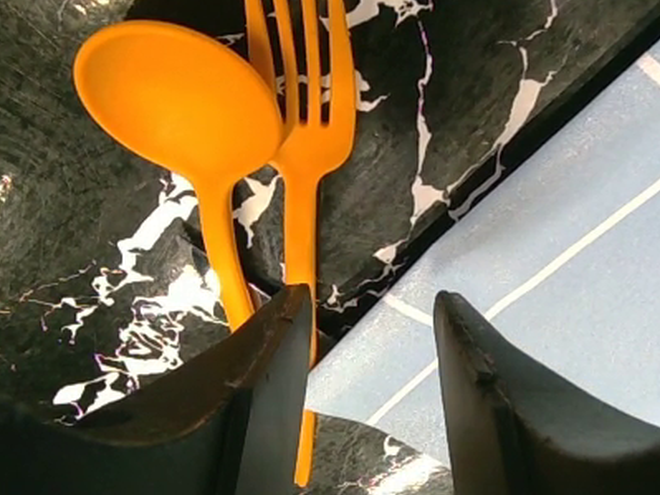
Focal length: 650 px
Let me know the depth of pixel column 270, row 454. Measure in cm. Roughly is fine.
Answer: Roughly 10 cm
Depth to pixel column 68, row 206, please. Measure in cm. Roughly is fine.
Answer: Roughly 17 cm
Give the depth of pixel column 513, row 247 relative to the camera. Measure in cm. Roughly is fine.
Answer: Roughly 16 cm
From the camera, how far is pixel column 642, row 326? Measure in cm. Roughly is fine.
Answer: Roughly 17 cm
